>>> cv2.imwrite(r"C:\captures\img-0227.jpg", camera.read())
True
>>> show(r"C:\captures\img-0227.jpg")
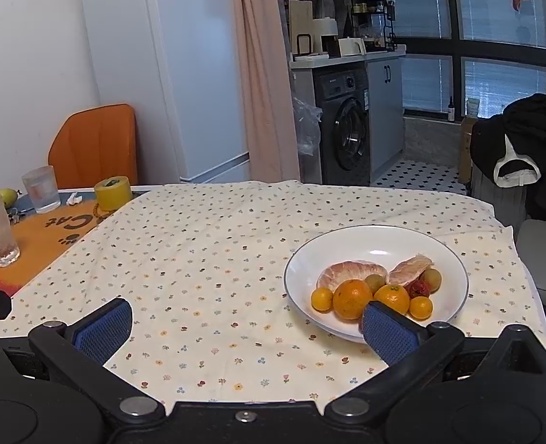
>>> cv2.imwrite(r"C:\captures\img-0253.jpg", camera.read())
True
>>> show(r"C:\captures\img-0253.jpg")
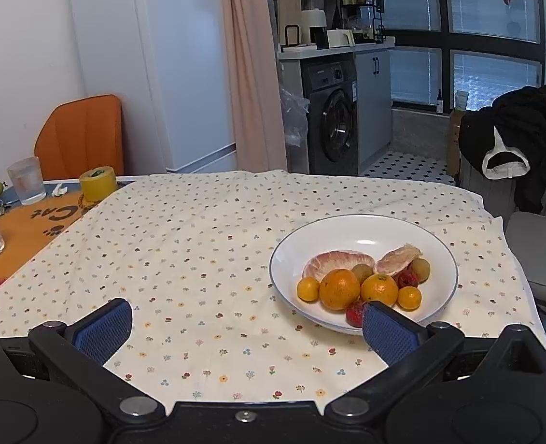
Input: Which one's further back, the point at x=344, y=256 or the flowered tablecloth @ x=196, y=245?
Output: flowered tablecloth @ x=196, y=245
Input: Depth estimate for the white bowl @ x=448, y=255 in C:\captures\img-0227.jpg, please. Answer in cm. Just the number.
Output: 39.5
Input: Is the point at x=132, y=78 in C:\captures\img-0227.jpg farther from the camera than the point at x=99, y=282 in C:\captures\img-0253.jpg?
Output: yes
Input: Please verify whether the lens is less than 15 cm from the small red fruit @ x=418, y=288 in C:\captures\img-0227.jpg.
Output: no
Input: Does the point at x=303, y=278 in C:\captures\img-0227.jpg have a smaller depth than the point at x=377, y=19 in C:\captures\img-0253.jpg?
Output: yes
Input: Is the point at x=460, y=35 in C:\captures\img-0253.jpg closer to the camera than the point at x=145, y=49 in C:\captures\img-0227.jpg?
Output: no
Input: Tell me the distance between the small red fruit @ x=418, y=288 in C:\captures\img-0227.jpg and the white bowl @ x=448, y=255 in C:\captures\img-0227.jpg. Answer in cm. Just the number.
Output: 6.6
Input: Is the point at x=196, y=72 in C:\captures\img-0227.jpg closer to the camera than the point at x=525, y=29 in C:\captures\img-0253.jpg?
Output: yes
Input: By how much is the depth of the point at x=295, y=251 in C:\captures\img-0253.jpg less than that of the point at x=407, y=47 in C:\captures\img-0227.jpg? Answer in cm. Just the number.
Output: 209.2
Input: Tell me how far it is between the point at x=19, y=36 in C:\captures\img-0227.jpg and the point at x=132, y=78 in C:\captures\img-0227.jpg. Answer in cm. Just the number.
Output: 55.1
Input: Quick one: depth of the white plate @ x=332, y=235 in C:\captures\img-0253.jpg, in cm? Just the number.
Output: 45.5
